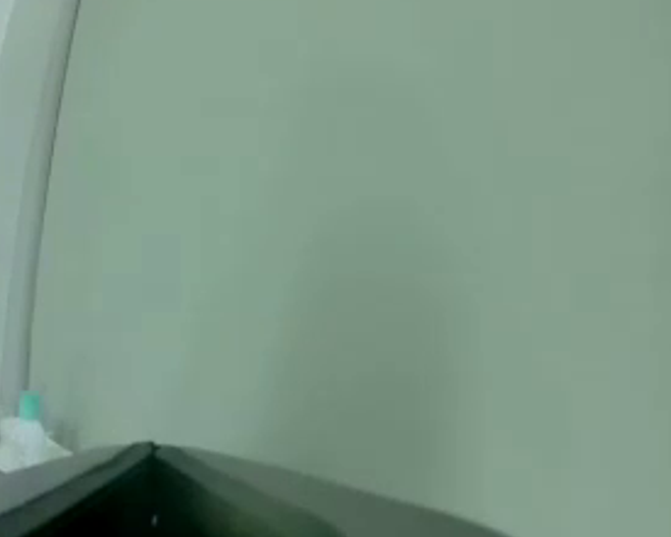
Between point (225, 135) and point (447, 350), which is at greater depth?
Point (225, 135)
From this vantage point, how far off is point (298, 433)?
Roughly 18.8 inches
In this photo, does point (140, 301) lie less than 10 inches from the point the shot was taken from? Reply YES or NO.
NO
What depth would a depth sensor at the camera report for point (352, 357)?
Roughly 18.7 inches
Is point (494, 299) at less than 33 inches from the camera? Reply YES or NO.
YES
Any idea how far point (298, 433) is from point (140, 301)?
Roughly 13.0 inches
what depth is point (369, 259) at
Roughly 19.0 inches
